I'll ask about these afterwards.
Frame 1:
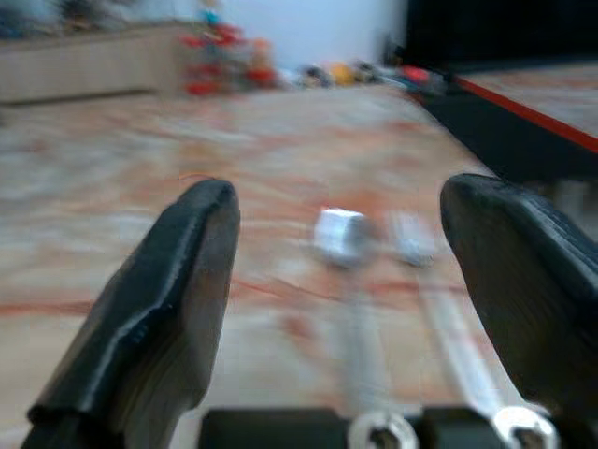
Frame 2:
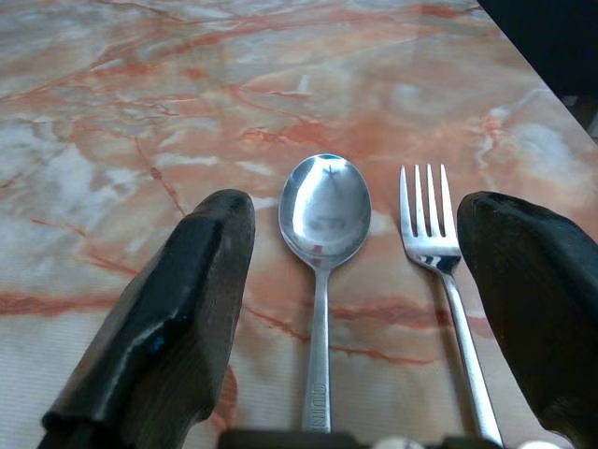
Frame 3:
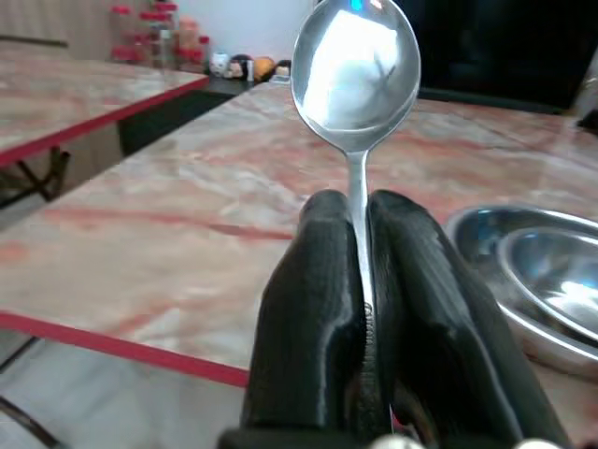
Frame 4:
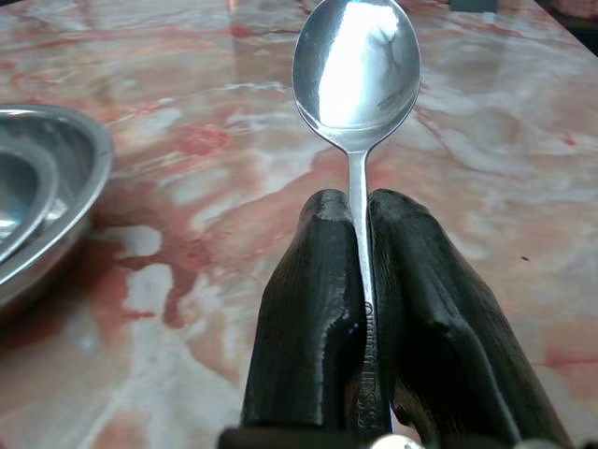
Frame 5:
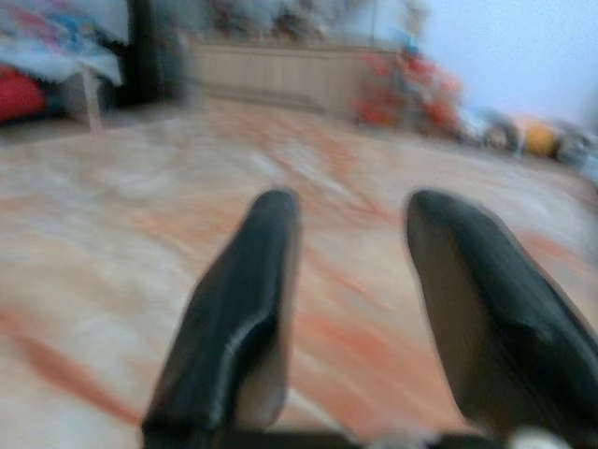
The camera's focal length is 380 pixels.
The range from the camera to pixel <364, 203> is 48.2 centimeters.
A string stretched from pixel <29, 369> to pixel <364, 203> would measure 37.2 centimeters.
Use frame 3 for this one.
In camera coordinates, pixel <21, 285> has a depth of 25.1 centimeters.
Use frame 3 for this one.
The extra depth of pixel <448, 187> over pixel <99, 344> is 21.6 centimeters.
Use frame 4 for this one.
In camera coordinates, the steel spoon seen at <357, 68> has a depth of 11.9 centimeters.
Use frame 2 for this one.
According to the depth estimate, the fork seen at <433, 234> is 15.5 centimeters from the camera.
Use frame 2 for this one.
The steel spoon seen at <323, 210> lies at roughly 15.1 centimeters from the camera.
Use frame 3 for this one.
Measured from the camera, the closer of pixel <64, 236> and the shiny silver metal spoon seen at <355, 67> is the shiny silver metal spoon seen at <355, 67>.
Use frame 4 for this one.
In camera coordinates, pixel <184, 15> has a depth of 51.3 centimeters.
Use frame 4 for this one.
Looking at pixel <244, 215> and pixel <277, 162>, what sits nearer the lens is pixel <244, 215>.
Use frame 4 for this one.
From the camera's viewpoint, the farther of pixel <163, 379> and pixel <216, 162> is pixel <216, 162>.
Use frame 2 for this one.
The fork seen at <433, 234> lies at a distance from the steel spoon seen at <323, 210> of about 4.6 centimeters.
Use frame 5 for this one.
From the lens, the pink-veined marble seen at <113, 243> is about 35.7 centimeters away.
